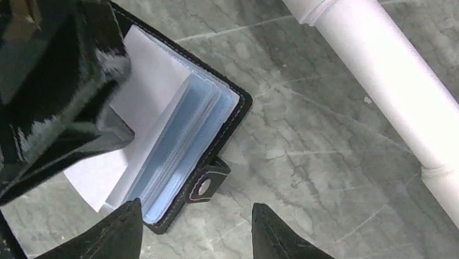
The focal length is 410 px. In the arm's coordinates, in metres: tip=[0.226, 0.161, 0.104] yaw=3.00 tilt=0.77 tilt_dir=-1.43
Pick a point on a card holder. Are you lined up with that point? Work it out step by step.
Card holder: at (201, 185)
Where the gripper would land if lowered vertically: (244, 171)
Offset right in the image ≈ -0.023 m
Offset up in the image ≈ -0.007 m
Image right, in the arm's axes = (cos(yaw), sin(yaw)) = (cos(3.00), sin(3.00)) = (-0.990, 0.141)
Image up, in the arm's axes = (-sin(yaw), cos(yaw)) = (-0.141, -0.990)
Move = offset right · image right + offset up · image up = -0.023 · (-0.990, 0.141) + (-0.007) · (-0.141, -0.990) = (0.024, 0.004) m
Target = tip + move = (0.226, 0.161) + (0.024, 0.004) = (0.250, 0.165) m
Distance to move = √(0.024² + 0.004²) = 0.024 m
Lined up (within 0.02 m)? 0.024 ≥ 0.02, so no
